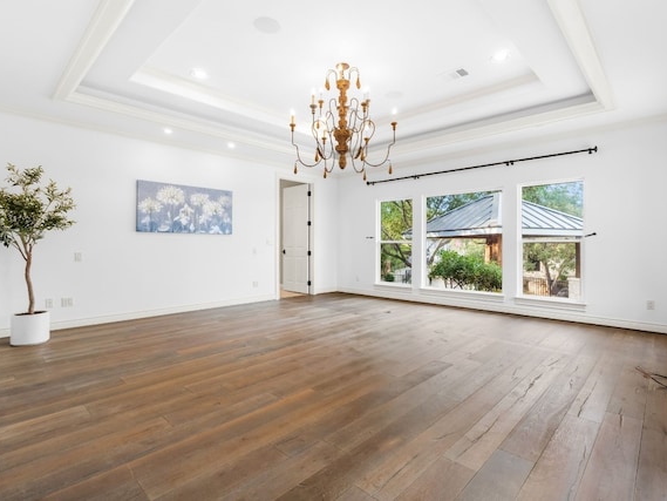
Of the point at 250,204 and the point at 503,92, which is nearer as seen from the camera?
the point at 503,92

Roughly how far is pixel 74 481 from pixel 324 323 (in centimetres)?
337

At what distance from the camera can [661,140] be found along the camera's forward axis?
4211mm

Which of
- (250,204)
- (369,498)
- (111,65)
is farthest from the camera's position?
(250,204)

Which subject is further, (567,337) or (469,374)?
(567,337)

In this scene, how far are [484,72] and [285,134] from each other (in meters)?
2.91

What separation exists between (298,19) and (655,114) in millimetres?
4298

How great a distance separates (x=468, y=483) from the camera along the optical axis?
159cm

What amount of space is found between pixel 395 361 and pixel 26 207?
4087 millimetres

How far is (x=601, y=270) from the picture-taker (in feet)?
15.3

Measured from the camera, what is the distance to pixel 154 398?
8.33 feet

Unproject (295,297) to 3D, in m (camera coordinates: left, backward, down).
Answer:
(0.75, -7.25, 0.95)

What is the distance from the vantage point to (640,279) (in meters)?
4.37

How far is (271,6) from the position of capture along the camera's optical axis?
111 inches

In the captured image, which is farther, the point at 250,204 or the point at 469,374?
the point at 250,204

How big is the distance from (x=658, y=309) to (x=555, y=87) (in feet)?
9.66

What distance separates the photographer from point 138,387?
107 inches

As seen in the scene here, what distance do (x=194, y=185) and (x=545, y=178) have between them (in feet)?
17.4

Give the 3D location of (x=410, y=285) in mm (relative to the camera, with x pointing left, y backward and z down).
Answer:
(-1483, -6812, 674)

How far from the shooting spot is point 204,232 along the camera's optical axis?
586cm

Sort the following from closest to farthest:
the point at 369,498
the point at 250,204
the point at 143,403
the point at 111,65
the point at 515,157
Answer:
the point at 369,498
the point at 143,403
the point at 111,65
the point at 515,157
the point at 250,204

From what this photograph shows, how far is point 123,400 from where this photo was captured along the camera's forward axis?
2.50m

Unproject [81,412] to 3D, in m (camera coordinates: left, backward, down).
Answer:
(1.61, -2.34, 1.04)
